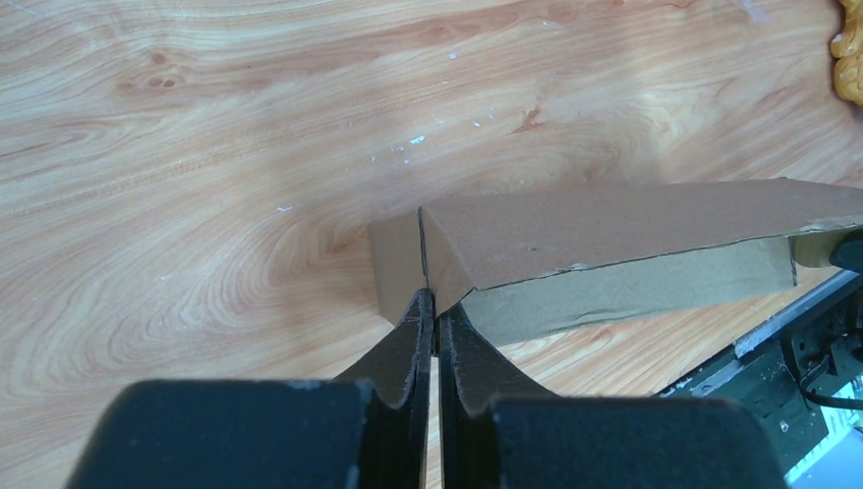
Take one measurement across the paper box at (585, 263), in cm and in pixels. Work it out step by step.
True size ≈ 20.5 cm
Edge pixels: (375, 277), (831, 248)
Size in the image = √((831 − 375)² + (277 − 248)²) = 457 px
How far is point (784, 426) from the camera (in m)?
0.34
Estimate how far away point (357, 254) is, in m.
0.23
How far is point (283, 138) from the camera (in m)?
0.21
